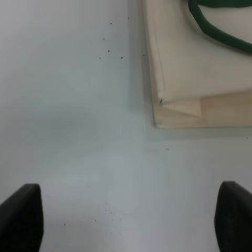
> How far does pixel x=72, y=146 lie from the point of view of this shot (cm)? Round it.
approx. 37 centimeters
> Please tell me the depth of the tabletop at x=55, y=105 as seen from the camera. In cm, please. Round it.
approx. 40 centimeters
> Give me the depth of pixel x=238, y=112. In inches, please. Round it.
approx. 15 inches
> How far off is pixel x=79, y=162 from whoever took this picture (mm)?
approx. 357 millimeters
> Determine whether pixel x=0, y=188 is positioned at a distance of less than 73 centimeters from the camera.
yes
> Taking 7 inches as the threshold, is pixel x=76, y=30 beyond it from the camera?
yes
